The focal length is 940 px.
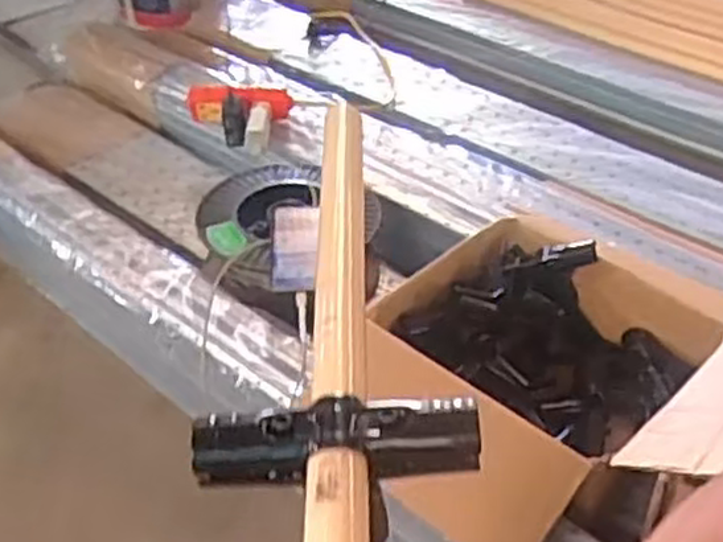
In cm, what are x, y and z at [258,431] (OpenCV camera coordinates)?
(-4.7, 7.4, 43.5)

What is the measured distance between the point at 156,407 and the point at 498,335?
1.382 ft

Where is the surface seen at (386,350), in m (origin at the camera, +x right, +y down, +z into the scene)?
(0.027, 0.085, 0.999)

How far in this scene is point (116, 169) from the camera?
1.471 meters

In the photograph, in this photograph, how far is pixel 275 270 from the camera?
3.766 feet

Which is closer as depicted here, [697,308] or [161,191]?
[697,308]

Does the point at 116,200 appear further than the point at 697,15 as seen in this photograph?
No

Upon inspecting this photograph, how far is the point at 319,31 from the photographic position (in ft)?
6.087

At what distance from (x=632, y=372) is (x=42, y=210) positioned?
2.592 feet

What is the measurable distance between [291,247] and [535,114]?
646mm

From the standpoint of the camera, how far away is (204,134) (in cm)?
155.0

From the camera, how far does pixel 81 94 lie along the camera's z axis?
1.642 metres

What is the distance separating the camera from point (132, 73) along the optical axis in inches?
62.56

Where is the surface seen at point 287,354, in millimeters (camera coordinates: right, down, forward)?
(-86, 98, 1096)

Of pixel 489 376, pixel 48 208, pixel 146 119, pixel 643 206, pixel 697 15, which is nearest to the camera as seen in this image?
pixel 489 376

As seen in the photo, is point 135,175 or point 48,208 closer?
point 48,208

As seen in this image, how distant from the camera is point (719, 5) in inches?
73.22

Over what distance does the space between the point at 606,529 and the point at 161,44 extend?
1106 millimetres

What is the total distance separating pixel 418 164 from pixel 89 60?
0.601 m

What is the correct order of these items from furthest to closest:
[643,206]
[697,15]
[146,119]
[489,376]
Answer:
[697,15]
[146,119]
[643,206]
[489,376]

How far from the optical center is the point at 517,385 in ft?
3.480

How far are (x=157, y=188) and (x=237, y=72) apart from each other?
38.0 centimetres

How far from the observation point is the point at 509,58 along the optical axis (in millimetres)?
1846
